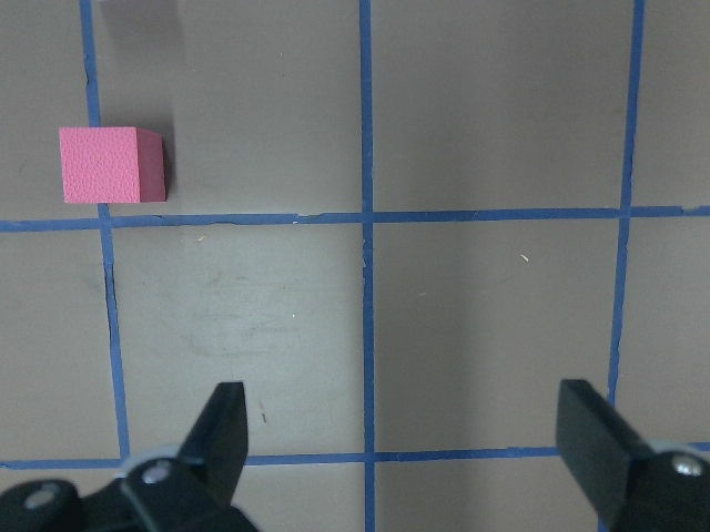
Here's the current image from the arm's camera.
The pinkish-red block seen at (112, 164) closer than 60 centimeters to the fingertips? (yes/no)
Yes.
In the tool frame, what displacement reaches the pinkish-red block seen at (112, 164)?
21.5 centimeters to the left, 6.4 centimeters up and 26.2 centimeters forward.
